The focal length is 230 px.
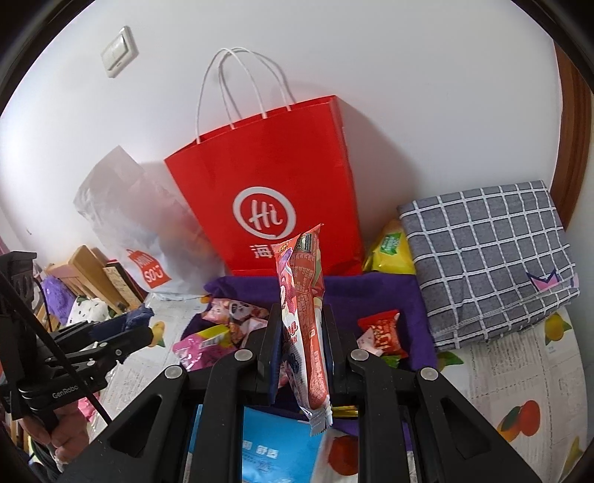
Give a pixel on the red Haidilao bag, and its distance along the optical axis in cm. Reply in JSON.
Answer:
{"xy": [275, 193], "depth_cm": 26.5}

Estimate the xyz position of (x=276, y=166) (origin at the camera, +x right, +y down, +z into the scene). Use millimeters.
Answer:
(-28, -96, 241)

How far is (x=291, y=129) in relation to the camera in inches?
8.34

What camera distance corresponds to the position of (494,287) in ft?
0.77

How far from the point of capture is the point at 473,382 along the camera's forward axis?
18.8 centimetres

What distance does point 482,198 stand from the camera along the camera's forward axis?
280 millimetres

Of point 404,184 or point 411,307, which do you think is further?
point 404,184

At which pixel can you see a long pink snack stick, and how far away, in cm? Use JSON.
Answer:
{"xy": [303, 320], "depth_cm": 9.6}

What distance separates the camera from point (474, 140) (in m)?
0.25

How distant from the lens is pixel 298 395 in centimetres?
8.3

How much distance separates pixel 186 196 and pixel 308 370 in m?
0.29

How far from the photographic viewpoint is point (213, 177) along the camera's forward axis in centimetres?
26.1

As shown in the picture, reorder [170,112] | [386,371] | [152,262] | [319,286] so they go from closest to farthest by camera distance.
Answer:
1. [386,371]
2. [319,286]
3. [170,112]
4. [152,262]

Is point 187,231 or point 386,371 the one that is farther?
point 187,231

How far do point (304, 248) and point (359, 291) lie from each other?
22.4 cm

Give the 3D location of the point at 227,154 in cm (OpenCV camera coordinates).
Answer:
(-8.7, -11.4, 23.8)

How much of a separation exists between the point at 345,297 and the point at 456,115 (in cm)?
33.3

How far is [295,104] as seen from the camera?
276 mm

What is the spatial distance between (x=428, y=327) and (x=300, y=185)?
0.764 feet
